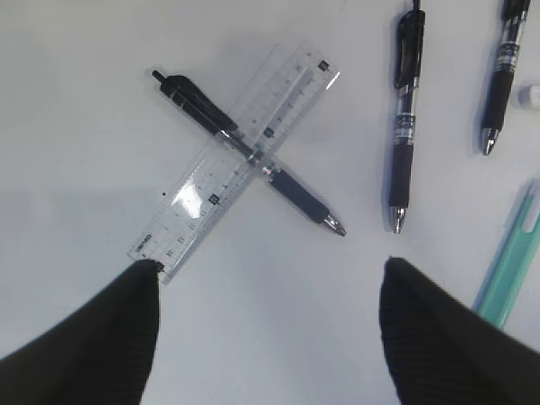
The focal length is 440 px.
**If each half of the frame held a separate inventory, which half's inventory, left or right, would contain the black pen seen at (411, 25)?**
right

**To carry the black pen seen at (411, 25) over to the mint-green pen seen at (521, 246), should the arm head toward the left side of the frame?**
no

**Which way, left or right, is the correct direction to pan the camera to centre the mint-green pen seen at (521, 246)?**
right

